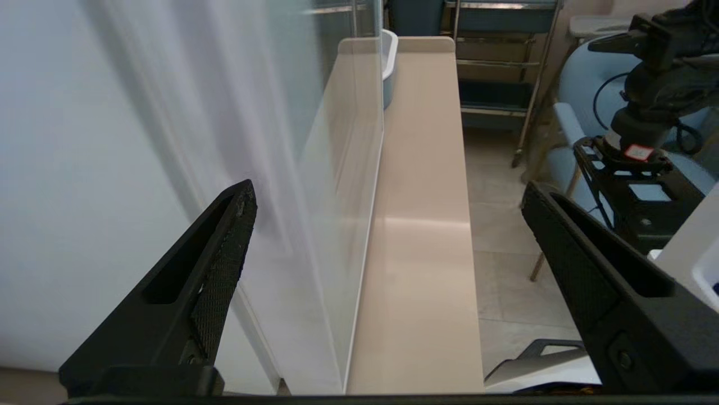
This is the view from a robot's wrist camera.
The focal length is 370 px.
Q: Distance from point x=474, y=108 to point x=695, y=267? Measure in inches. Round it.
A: 86
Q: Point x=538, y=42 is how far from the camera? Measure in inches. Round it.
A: 88
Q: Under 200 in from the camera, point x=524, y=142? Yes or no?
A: yes
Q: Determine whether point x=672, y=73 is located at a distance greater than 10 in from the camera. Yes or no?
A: yes
